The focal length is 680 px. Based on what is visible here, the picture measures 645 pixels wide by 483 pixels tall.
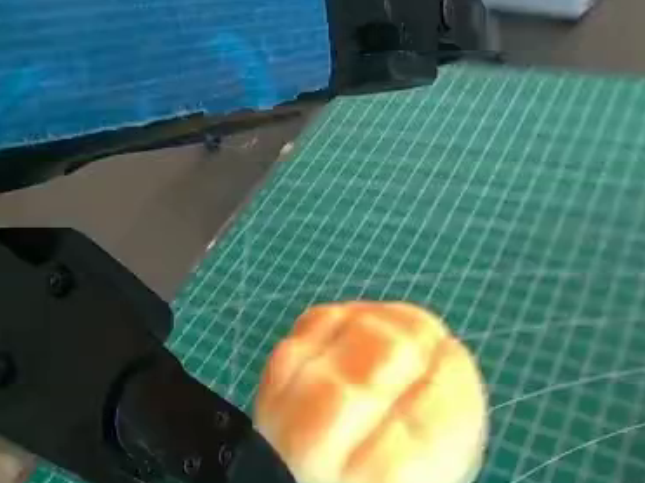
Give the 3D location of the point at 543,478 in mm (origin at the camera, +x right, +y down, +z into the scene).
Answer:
(73, 78, 226)

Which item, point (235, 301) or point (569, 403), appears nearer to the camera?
point (569, 403)

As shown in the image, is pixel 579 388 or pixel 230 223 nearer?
pixel 579 388

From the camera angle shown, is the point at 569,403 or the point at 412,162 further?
the point at 412,162

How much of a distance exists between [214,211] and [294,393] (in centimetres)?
125.4

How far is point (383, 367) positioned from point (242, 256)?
13.8cm

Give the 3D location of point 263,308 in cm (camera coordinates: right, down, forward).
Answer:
(-2.7, 3.0, 31.1)

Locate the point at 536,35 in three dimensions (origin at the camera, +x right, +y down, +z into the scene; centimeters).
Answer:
(48.6, -46.8, 153.0)

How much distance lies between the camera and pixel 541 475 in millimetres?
227

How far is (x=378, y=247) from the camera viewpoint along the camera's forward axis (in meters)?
0.318

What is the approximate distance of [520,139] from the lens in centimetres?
34.2

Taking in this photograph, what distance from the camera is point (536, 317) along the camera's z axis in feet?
0.883

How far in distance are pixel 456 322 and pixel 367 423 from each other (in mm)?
83

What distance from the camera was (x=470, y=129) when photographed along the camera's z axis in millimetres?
358

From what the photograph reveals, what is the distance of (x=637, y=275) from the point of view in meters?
0.270

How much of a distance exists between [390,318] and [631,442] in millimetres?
90

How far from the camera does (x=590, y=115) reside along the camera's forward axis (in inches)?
13.40

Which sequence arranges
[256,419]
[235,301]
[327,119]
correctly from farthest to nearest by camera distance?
[327,119] > [235,301] > [256,419]

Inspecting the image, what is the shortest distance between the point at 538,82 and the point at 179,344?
23.4 cm

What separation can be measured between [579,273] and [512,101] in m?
0.124

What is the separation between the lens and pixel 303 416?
0.703ft

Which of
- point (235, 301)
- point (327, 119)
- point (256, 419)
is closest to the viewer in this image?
point (256, 419)

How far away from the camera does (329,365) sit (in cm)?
22.1
